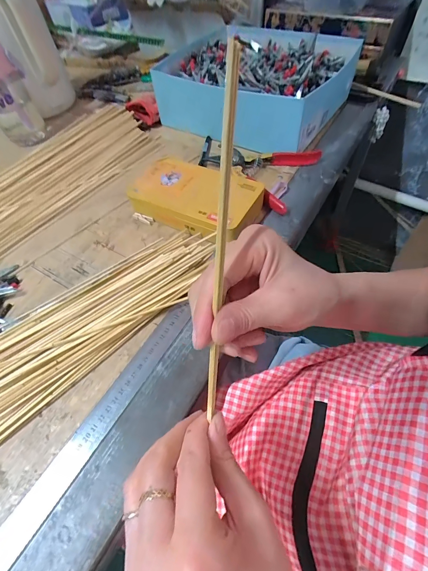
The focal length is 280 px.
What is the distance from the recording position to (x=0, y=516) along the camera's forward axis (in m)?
0.25

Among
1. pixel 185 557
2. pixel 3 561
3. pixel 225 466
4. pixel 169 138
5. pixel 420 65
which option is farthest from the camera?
pixel 420 65

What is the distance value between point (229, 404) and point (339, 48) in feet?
2.17

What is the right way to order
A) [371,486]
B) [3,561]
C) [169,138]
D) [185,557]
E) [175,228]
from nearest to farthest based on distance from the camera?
[185,557]
[371,486]
[3,561]
[175,228]
[169,138]

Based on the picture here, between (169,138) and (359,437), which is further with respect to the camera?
(169,138)

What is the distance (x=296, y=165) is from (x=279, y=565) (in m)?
0.50

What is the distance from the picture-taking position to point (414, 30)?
690 mm

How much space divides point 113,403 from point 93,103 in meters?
0.69

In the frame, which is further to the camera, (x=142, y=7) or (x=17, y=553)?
(x=142, y=7)

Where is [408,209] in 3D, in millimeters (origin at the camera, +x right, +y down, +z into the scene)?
(679, -266, 993)

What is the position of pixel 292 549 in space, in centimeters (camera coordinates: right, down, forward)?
(7.1, 23.9, 25.8)

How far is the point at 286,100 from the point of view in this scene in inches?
16.71

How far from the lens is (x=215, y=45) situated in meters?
0.56

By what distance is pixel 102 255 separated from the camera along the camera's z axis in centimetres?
40.8

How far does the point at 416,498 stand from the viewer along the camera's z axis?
0.17 m

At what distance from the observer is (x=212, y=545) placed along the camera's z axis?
121 millimetres

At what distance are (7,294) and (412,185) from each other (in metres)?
1.16

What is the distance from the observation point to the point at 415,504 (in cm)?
17.4

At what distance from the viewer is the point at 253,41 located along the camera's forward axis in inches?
22.94

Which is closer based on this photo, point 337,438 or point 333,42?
point 337,438

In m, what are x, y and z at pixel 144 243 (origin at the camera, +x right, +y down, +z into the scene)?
(-0.101, -0.061, 0.415)

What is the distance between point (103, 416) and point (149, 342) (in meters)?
0.09

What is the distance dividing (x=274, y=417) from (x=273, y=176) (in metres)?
0.37
